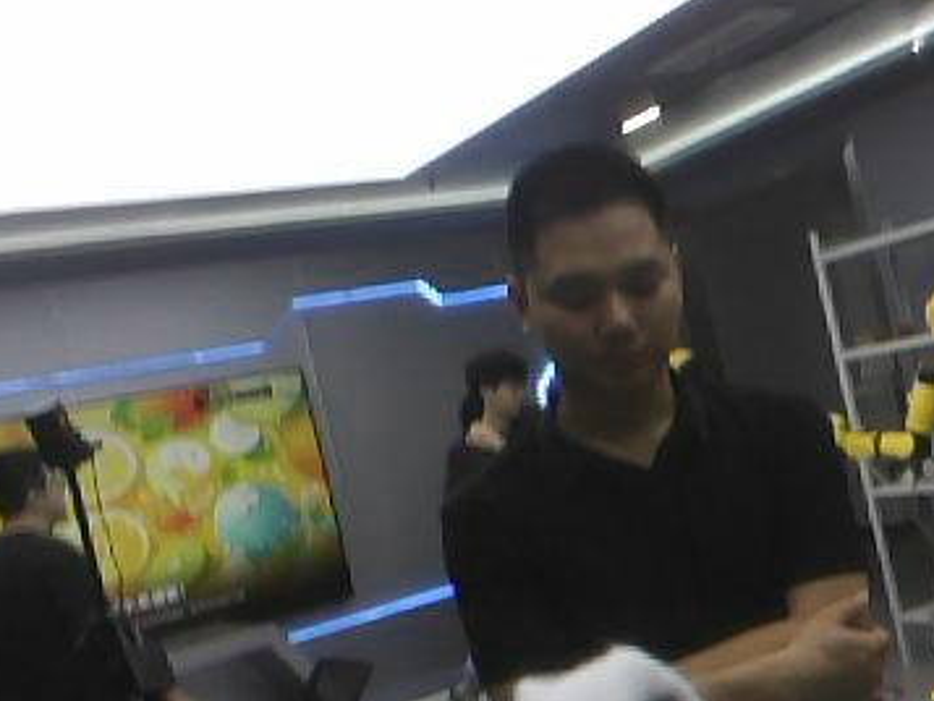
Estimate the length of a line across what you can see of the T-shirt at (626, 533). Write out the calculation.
True size ~ 39.0 cm
Edge pixels: (456, 591), (839, 461)
Apparent size = sqrt((839 - 456)**2 + (591 - 461)**2) = 404 px
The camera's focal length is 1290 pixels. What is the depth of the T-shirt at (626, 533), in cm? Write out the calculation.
Depth = focal length * true size / apparent size = 1290 * 39.0 / 404 = 124.5 cm
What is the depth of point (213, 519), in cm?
541.7
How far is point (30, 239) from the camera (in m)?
5.00
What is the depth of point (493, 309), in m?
6.29
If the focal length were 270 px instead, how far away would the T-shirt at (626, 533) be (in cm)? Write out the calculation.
Depth = focal length * true size / apparent size = 270 * 39.0 / 404 = 26.1 cm
